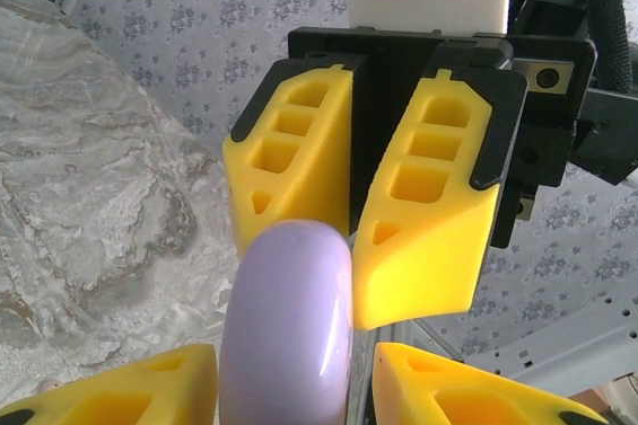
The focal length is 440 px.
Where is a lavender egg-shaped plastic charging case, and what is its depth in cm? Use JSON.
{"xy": [288, 325], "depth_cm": 7.3}
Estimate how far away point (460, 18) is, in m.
0.140
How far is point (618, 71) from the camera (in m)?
0.183
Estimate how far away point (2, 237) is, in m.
0.378
